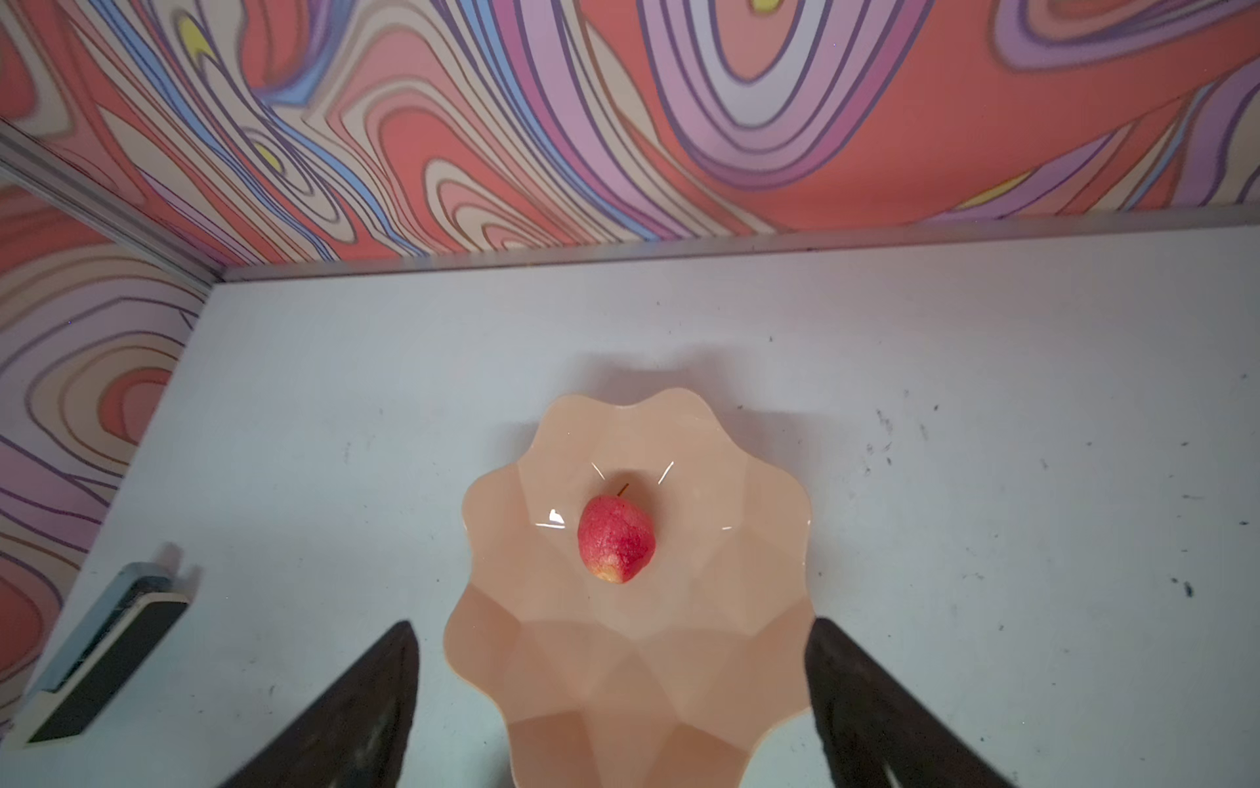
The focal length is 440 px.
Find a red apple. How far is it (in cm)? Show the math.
Position in the image: (614, 526)
Edges: (579, 522), (651, 558)
Apparent size = sqrt((651 - 579)^2 + (558 - 522)^2) = 80 px
Actual size: about 5.6 cm
Depth = focal length * actual size / apparent size = 440 * 5.6 / 80 = 30.8 cm
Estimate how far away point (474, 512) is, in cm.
33.2
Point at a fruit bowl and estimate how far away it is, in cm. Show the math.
Position in the image: (640, 679)
Edges: (466, 588), (806, 588)
Apparent size = 806 - 466 = 340 px
Actual size: about 23.4 cm
Depth = focal length * actual size / apparent size = 440 * 23.4 / 340 = 30.3 cm
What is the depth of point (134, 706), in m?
0.41
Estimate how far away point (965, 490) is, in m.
0.32
